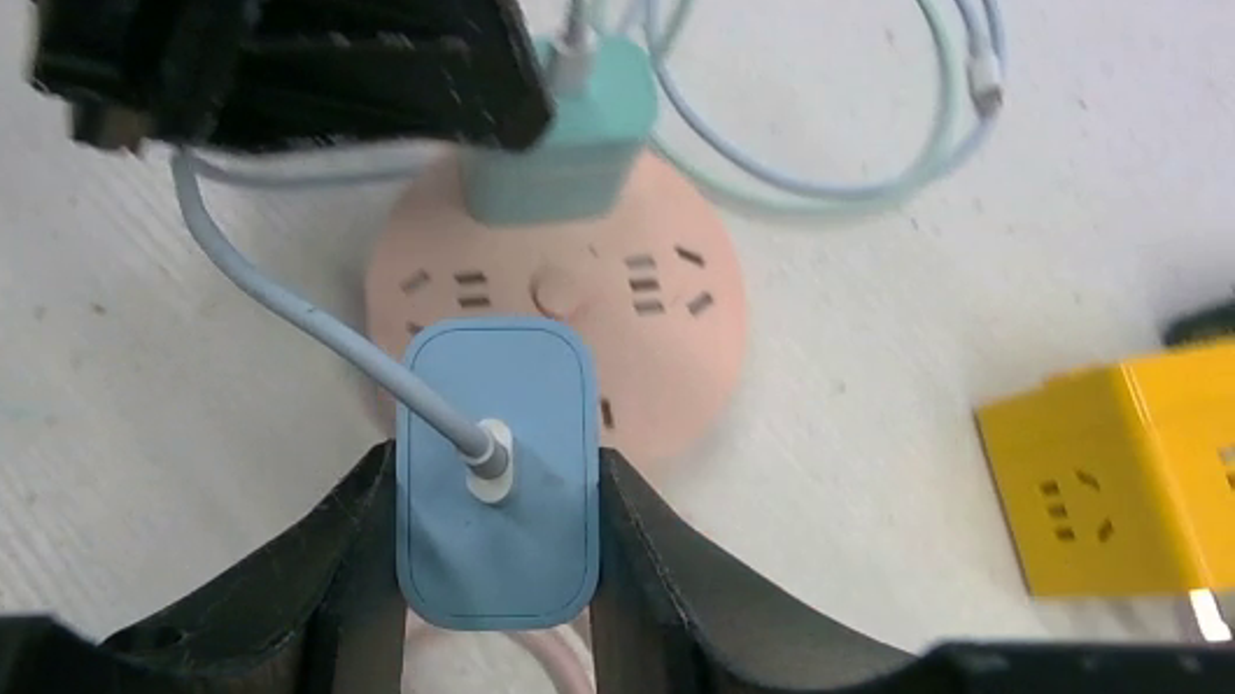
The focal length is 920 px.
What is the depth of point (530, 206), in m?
0.227
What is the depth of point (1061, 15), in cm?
32.8
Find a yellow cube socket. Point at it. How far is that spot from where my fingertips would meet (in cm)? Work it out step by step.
Where the fingertips would meet: pixel (499, 469), depth ≈ 14.9 cm
Yellow cube socket: pixel (1112, 459), depth ≈ 22.9 cm
Forward = object depth − fingertip depth = 22.9 − 14.9 = 8.0 cm
Right of the fingertips ≈ 15.4 cm
Down from the fingertips ≈ 0.7 cm
Straight-line distance = √(forward² + right² + down²) = √(8.0² + 15.4² + 0.7²) = 17.4 cm
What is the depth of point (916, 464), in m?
0.272
